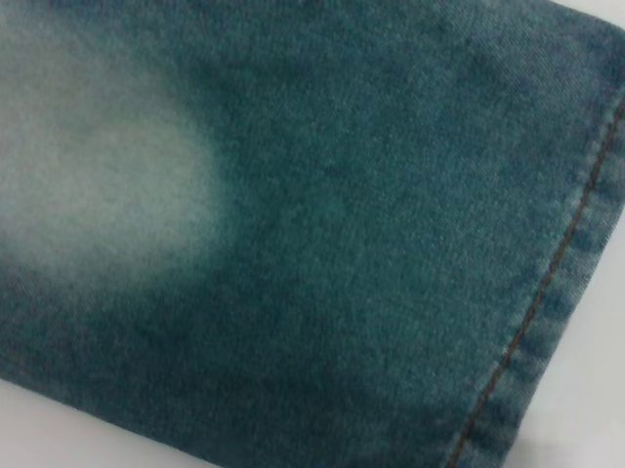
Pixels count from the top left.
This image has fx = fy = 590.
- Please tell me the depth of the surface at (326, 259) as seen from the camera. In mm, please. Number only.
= 208
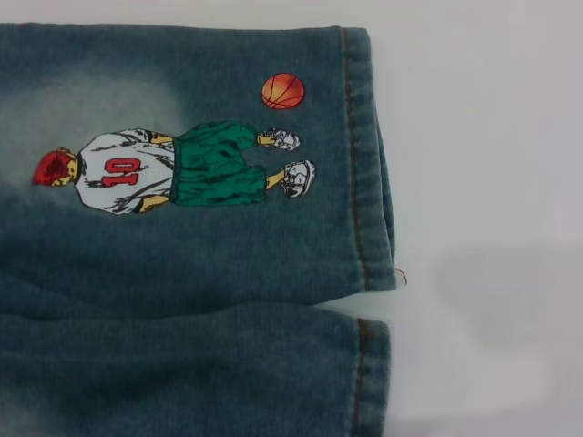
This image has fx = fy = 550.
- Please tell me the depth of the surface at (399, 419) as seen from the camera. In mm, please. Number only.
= 260
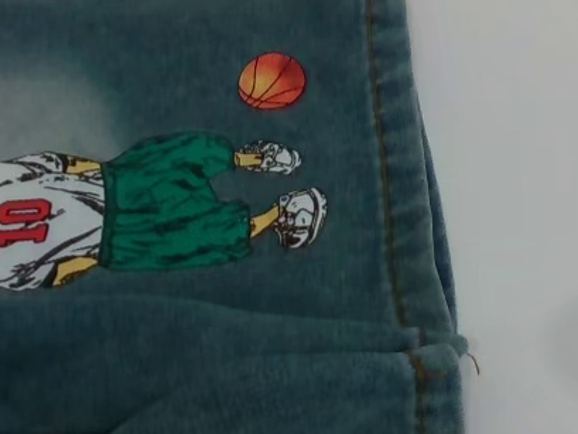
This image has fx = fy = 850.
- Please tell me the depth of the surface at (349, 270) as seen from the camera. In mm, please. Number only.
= 299
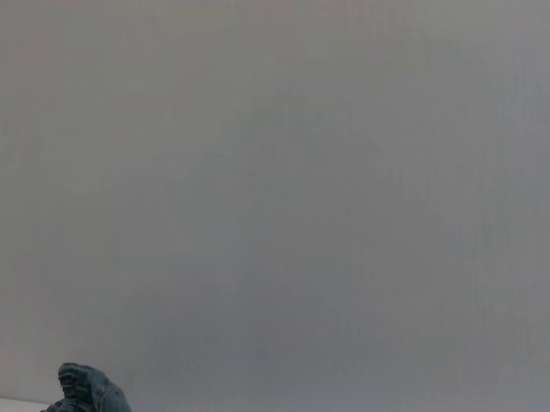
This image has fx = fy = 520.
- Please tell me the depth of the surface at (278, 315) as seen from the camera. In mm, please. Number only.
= 446
